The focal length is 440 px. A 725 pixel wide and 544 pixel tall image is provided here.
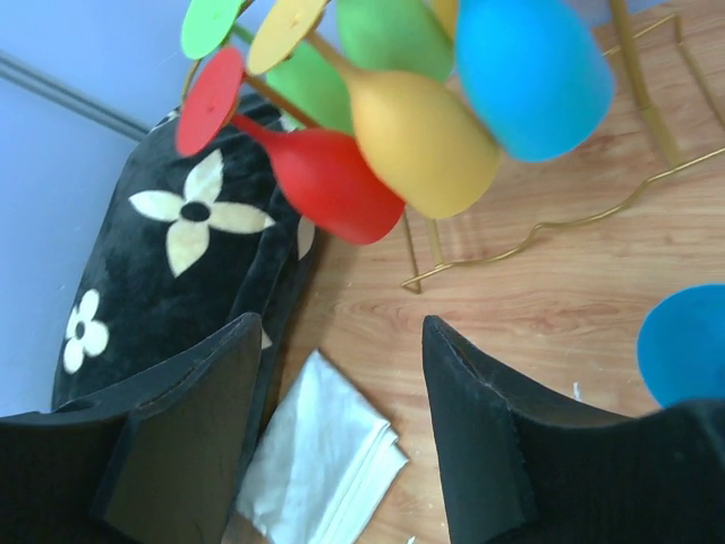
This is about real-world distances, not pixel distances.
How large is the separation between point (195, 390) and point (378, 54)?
1.085ft

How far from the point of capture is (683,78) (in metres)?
0.424

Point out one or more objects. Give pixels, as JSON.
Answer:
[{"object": "standing blue glass", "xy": [685, 346]}]

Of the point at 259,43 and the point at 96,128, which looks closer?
the point at 259,43

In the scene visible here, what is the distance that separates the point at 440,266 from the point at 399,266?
0.096 meters

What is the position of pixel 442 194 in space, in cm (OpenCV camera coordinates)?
(5.9, -5.3, 31.0)

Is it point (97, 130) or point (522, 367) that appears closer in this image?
point (522, 367)

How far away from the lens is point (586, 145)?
467 mm

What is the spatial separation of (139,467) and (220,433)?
40mm

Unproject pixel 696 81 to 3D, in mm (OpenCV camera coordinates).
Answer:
(322, -180, 417)

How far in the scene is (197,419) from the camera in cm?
9.1

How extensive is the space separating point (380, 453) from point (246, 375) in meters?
0.424

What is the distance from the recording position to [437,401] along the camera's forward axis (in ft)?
0.400

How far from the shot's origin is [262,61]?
243 millimetres

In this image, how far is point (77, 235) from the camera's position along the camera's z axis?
0.781 m

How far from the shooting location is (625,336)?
0.399 meters

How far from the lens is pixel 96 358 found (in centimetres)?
53.7

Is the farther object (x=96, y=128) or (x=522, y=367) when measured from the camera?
(x=96, y=128)
